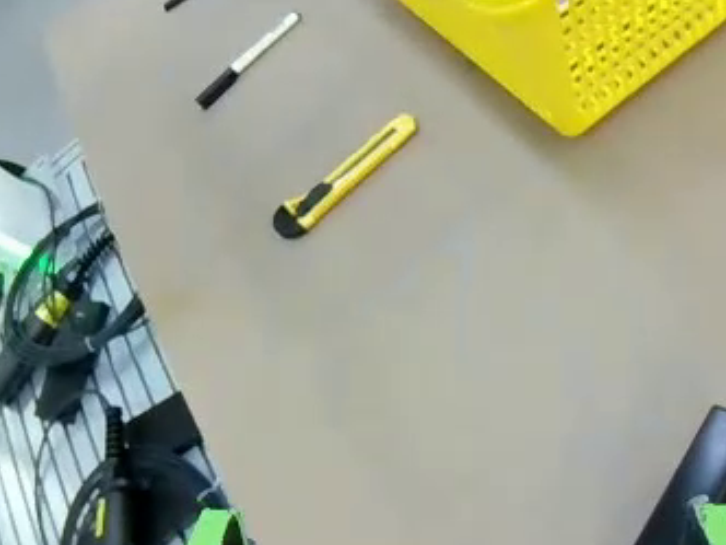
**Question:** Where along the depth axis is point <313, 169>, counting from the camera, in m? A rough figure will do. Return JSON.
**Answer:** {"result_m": 0.68}

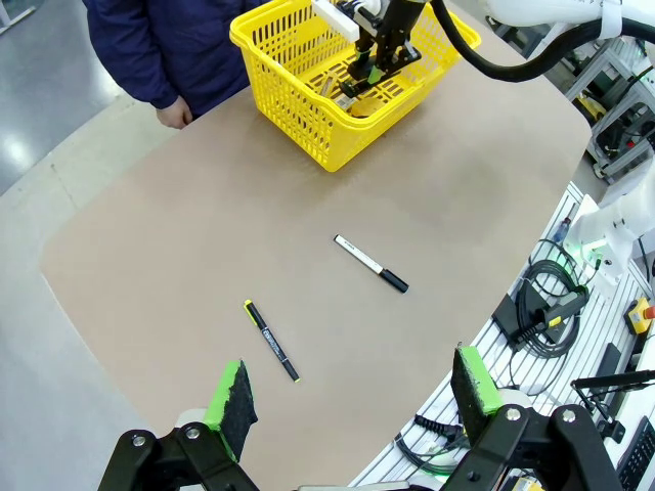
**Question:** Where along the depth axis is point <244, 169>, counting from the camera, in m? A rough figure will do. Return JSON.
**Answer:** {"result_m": 0.58}

